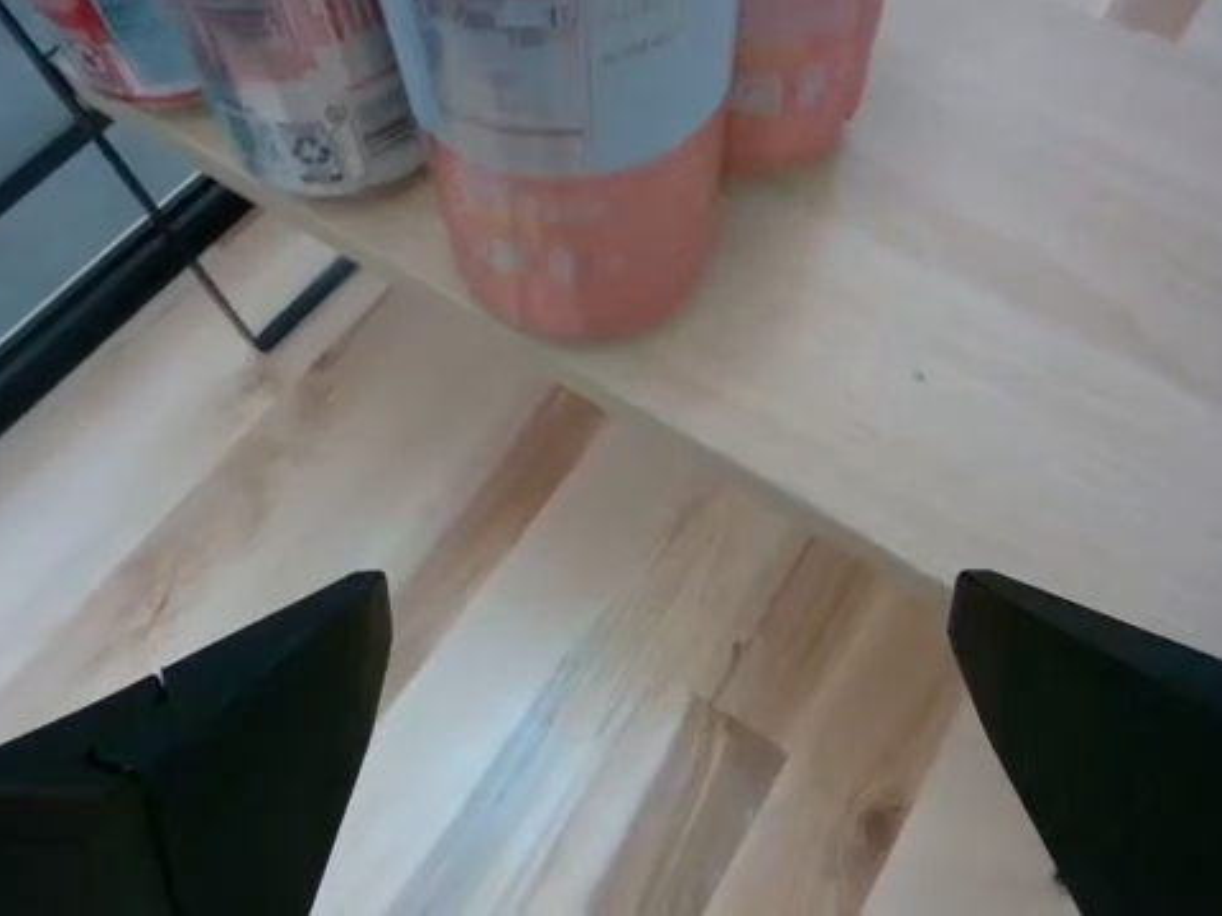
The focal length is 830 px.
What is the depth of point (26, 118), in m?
1.53
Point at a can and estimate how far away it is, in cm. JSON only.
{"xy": [570, 88], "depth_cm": 13.6}
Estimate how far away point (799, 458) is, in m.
0.18
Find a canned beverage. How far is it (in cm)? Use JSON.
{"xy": [297, 59], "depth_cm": 18.0}
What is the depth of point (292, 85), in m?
0.19
